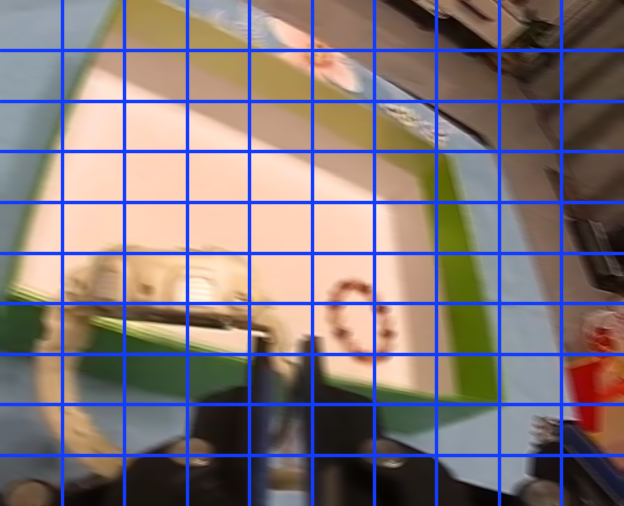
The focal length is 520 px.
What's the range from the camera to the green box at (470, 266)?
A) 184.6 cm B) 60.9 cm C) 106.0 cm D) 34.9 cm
D) 34.9 cm
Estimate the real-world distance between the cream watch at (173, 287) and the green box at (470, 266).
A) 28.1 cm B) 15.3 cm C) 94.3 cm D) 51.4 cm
A) 28.1 cm
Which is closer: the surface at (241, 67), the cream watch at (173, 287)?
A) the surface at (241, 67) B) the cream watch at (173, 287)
B) the cream watch at (173, 287)
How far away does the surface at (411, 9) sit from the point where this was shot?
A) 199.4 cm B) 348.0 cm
A) 199.4 cm
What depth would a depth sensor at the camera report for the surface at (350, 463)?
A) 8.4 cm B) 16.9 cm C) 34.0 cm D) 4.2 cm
A) 8.4 cm
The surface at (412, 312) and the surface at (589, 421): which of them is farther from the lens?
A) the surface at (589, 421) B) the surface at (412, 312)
A) the surface at (589, 421)
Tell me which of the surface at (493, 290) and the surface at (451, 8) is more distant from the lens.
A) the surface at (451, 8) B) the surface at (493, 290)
A) the surface at (451, 8)
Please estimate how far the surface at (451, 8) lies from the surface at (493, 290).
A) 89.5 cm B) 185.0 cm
B) 185.0 cm
